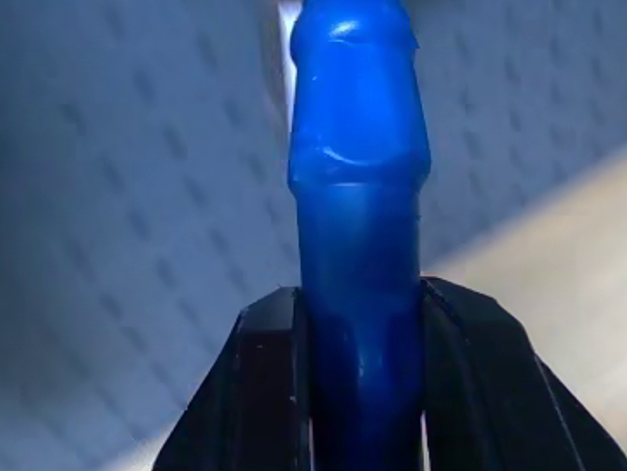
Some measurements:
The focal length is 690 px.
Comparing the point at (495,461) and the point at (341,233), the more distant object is the point at (341,233).
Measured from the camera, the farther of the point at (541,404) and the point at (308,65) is the point at (308,65).
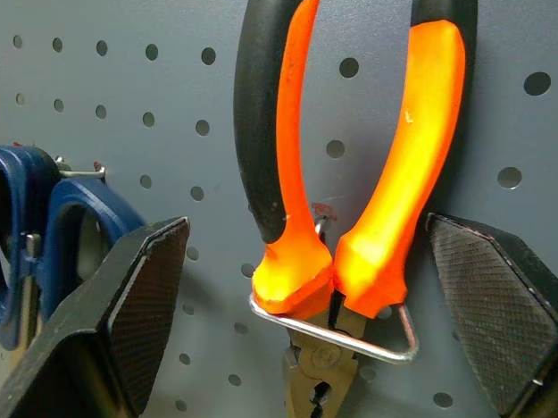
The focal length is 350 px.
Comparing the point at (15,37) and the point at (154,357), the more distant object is the point at (15,37).
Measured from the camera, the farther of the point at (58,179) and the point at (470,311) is the point at (58,179).
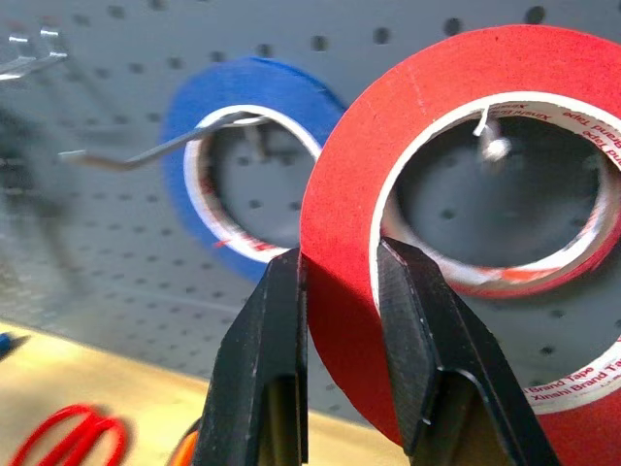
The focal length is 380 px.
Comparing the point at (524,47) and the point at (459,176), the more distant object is the point at (459,176).
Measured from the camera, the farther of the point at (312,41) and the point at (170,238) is the point at (170,238).
